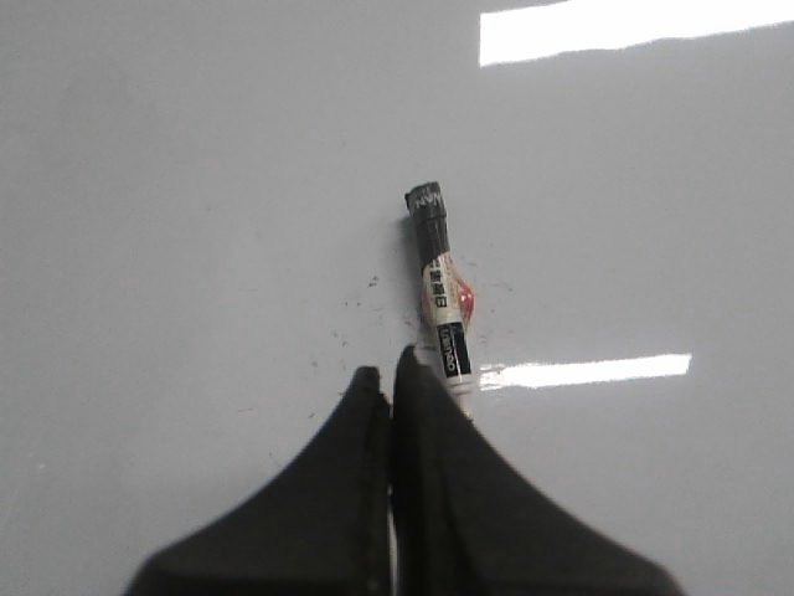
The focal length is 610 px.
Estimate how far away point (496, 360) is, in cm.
34.3
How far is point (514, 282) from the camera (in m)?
0.353
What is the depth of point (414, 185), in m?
0.371
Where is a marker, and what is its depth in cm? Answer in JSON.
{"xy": [448, 298], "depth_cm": 32.7}
